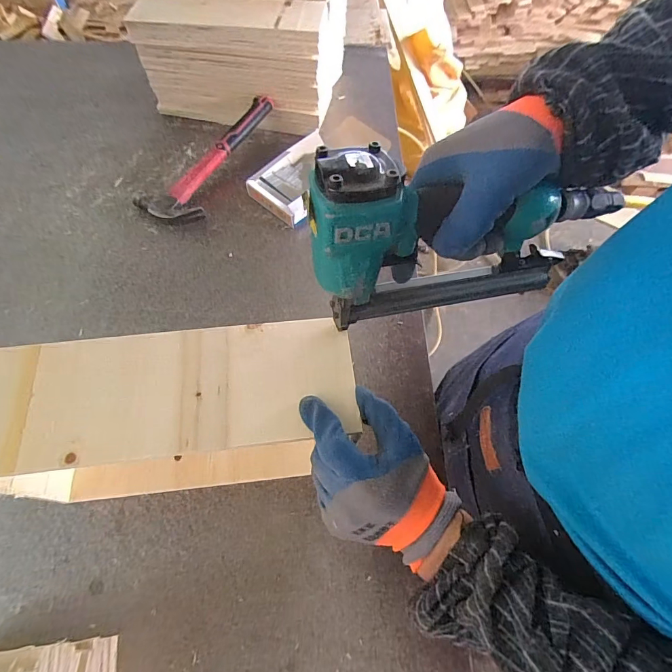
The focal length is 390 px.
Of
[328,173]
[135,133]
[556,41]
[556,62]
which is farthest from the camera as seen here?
[556,41]

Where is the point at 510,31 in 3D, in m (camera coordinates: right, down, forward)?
(0.883, -1.543, 1.998)

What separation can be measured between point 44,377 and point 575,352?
0.436 metres

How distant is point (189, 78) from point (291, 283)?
0.492 metres

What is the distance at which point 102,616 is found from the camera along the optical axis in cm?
43.8

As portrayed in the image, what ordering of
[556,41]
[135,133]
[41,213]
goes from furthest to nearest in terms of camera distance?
[556,41] → [135,133] → [41,213]

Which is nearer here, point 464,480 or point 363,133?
point 464,480

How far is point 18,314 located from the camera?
0.617 meters

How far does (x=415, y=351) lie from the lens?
1.993ft

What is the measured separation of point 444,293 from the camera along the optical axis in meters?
0.366

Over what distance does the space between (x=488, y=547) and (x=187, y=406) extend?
0.268 meters

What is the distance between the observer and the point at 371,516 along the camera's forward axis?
1.004 feet

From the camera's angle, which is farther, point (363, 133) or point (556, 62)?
point (363, 133)

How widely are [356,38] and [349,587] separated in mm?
1218

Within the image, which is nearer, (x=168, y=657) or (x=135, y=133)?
(x=168, y=657)

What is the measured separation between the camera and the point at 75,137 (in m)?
0.818

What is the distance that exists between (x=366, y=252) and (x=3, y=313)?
2.100 feet

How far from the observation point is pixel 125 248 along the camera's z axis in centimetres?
68.0

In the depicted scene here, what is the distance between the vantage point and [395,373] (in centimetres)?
59.2

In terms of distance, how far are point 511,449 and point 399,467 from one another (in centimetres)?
11.6

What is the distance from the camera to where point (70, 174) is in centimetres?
77.2

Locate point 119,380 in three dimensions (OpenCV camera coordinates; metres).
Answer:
(-0.195, 0.040, 0.355)

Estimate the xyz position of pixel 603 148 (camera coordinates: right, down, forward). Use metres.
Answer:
(0.193, -0.135, 0.284)
